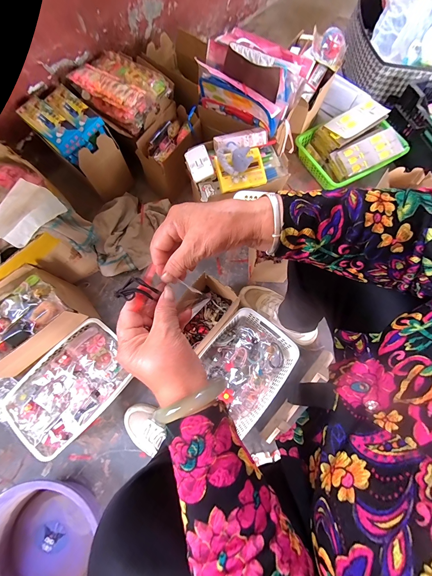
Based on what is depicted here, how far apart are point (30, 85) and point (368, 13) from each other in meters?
1.231

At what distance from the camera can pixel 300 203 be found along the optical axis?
257 millimetres

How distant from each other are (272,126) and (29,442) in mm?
966

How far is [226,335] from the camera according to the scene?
70.5 cm

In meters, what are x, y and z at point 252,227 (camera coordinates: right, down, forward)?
(0.035, -0.059, 0.255)

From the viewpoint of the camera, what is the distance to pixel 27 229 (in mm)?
542

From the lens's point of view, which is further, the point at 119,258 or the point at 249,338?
the point at 119,258

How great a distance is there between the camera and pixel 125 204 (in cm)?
81.8

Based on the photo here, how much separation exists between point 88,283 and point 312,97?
898 millimetres

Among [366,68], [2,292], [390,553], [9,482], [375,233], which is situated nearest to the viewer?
[390,553]

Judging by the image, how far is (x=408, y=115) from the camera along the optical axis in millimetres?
861

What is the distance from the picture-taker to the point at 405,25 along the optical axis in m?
0.949

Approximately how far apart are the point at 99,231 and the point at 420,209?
75.5 cm

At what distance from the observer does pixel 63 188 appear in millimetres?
931

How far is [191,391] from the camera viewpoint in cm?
22.9

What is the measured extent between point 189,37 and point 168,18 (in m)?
0.180

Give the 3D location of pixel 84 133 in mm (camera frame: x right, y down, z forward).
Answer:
(-349, -411, 693)

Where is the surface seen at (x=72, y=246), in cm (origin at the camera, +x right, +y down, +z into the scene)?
(-35.3, -10.3, 64.3)

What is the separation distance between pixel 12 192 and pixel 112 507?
646mm

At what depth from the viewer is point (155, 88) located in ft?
2.435

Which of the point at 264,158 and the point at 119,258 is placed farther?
the point at 119,258

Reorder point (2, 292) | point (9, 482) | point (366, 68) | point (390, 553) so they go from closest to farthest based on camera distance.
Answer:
1. point (390, 553)
2. point (2, 292)
3. point (9, 482)
4. point (366, 68)
